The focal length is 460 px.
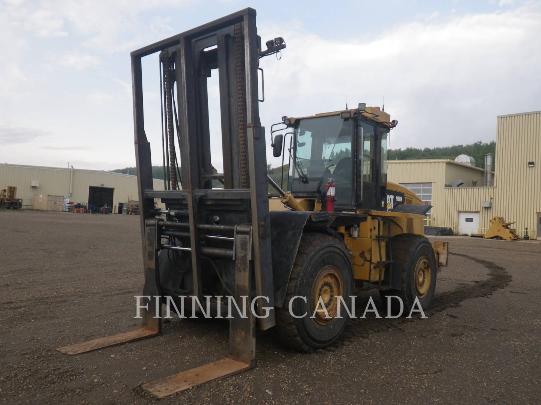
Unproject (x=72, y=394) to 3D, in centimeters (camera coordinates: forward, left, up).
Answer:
(360, 155, -151)

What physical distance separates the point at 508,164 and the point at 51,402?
31644 millimetres

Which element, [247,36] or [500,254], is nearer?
[247,36]

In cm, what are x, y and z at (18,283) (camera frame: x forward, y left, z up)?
(811, 445, -144)

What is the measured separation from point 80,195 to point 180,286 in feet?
151

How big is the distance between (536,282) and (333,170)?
22.9 ft

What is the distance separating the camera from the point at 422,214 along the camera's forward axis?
25.5ft

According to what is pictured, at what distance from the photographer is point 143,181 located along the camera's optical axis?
209 inches

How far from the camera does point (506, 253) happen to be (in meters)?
18.4

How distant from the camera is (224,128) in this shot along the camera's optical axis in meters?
4.78

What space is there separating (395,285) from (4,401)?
16.1 ft

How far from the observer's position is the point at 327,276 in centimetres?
496

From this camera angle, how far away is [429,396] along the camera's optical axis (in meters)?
3.80

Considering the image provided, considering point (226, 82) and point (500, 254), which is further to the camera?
point (500, 254)

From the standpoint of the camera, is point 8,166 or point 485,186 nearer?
point 485,186

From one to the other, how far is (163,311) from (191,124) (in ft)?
9.48

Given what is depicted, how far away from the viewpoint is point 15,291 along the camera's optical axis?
7.41m

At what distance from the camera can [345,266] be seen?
5.19 metres

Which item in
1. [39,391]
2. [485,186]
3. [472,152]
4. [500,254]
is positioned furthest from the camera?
[472,152]

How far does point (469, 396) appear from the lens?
3826 mm

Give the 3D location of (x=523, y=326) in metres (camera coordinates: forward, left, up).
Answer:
(6.19, -3.42, -1.67)

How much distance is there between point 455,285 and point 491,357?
5015 millimetres

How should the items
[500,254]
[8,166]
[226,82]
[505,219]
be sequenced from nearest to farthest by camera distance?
[226,82]
[500,254]
[505,219]
[8,166]
